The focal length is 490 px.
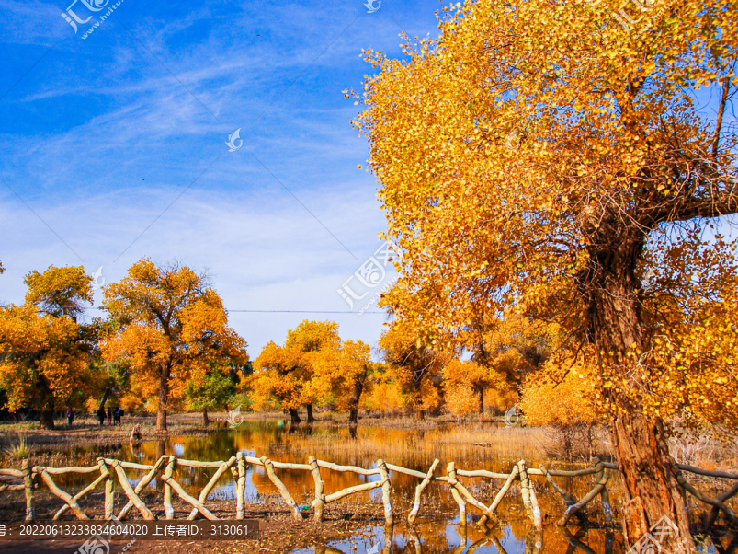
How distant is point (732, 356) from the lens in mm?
7205

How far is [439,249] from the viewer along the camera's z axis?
784cm

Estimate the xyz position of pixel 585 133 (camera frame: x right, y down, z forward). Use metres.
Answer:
(3.55, -2.34, 7.94)

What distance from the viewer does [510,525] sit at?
11.0m

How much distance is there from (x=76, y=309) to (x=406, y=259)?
41.2 meters

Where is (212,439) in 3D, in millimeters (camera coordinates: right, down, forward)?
(-10096, 10490, 31606)

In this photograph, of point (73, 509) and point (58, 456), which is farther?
point (58, 456)

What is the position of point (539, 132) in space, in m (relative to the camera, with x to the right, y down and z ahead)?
(2.84, -2.39, 8.06)

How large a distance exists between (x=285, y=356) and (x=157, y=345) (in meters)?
15.7

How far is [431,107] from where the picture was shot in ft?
30.8

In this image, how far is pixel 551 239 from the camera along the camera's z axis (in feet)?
26.2

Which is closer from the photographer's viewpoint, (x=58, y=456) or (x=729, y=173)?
(x=729, y=173)

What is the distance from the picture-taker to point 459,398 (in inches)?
1539

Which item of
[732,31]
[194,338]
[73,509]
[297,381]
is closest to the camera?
[732,31]

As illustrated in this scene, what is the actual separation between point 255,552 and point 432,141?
8.17 m

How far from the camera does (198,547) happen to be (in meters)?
9.13

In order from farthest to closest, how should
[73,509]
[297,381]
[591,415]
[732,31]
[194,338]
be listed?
1. [297,381]
2. [194,338]
3. [591,415]
4. [73,509]
5. [732,31]

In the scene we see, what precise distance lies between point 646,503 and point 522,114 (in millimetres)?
6674

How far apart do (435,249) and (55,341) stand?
36.6 meters

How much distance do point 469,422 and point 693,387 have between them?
3775cm

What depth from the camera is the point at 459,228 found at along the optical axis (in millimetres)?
7806

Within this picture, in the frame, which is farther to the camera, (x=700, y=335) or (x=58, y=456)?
(x=58, y=456)

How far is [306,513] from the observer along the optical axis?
36.8 ft
